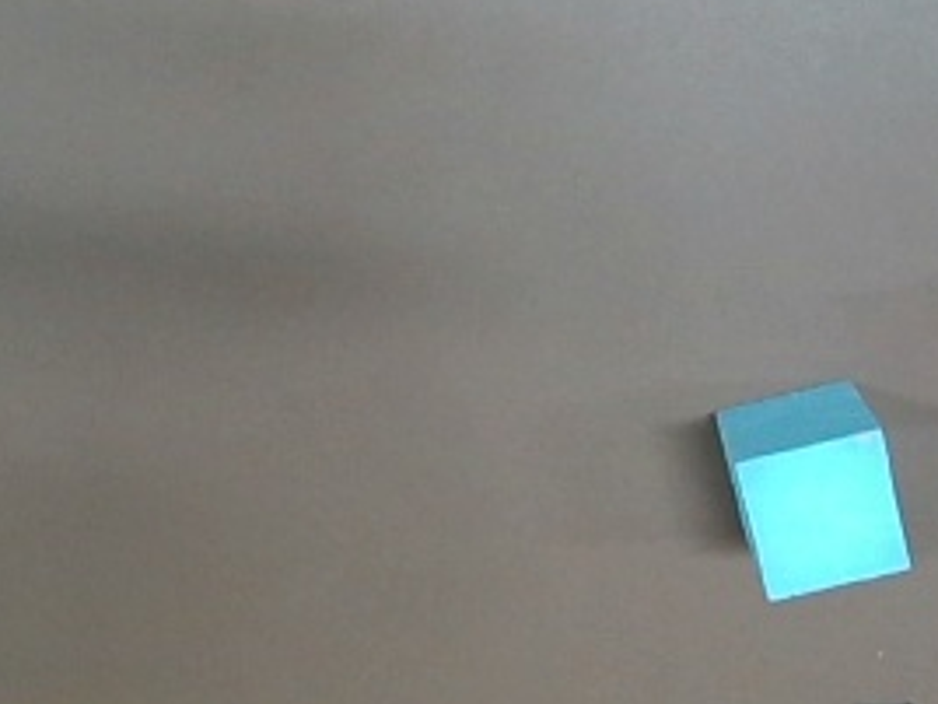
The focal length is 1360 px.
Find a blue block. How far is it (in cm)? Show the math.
Position in the image: (806, 457)
Endpoints: (791, 393), (839, 583)
Size in the image = √((839 - 791)² + (583 - 393)²) = 196 px
Actual size ≈ 7.9 cm
Distance from the camera = focal length · actual size / size in the image = 1360 · 7.9 / 196 = 54.8 cm
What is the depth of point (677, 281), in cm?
56.6
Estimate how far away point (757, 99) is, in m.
0.550
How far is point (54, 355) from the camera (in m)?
0.568
